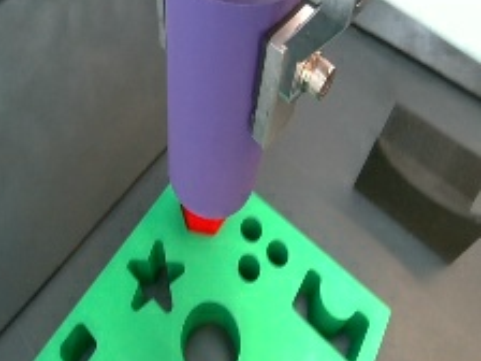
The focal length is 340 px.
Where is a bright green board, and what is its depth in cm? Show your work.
Location: (305, 336)
Endpoints: (80, 301), (381, 301)
Span in the image = 381 - 80 = 301 px
True span ≈ 27.9 cm
Depth = focal length × true span / span in the image = 340 × 27.9 / 301 = 31.5 cm
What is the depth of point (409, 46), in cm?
52.6
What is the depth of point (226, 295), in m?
0.314
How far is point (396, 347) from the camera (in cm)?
33.7
